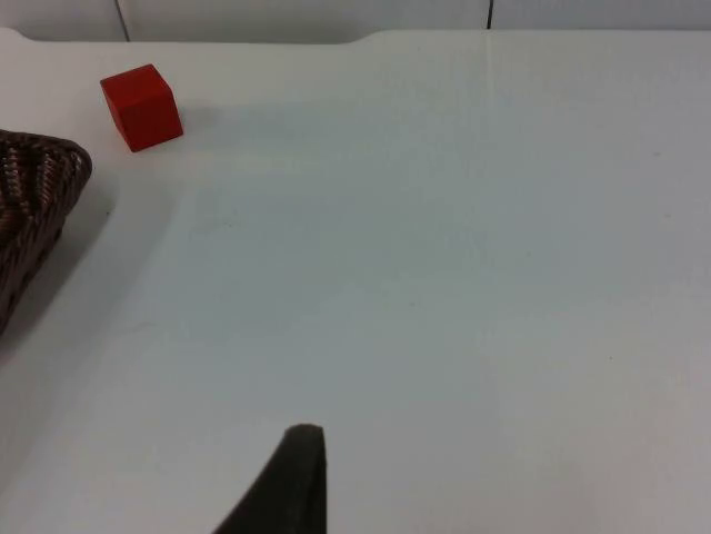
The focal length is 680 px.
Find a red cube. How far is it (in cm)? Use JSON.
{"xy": [140, 105], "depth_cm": 58.0}
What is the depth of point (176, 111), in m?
0.603
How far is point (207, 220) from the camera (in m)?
0.551
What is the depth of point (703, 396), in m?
0.433
